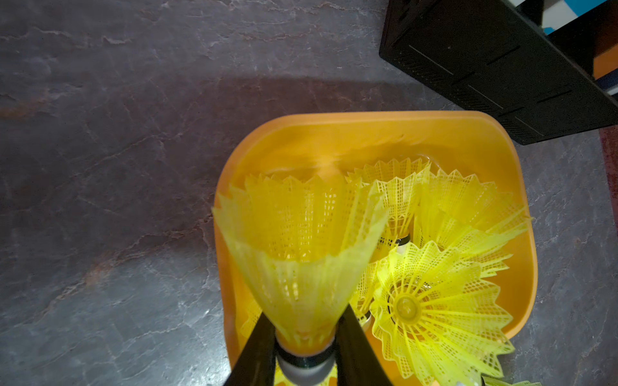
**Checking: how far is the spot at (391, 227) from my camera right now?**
about 0.157 metres

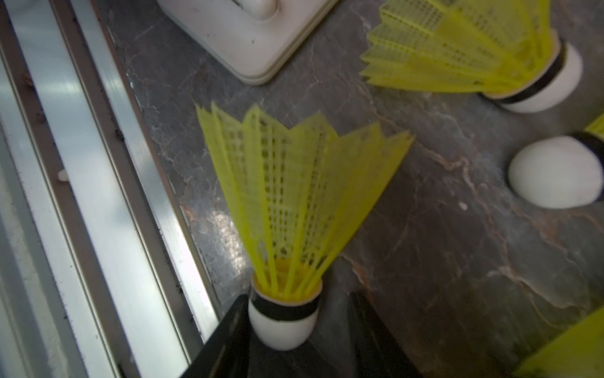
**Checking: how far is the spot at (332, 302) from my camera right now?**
about 0.102 metres

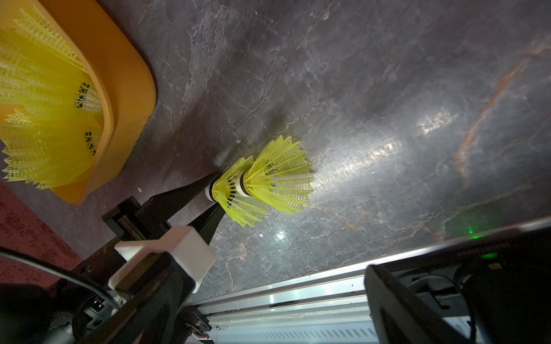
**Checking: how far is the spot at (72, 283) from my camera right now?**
about 0.159 metres

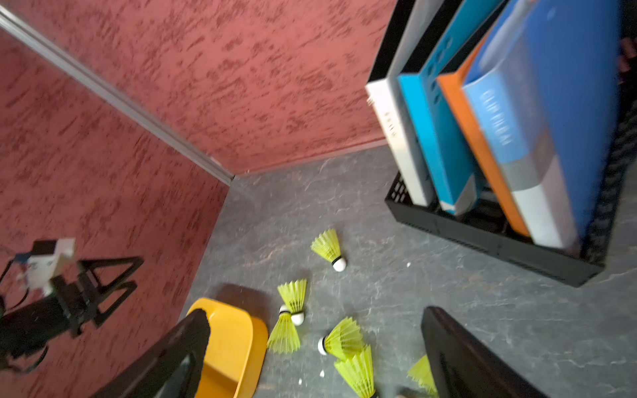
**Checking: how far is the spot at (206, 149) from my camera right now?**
about 0.817 metres

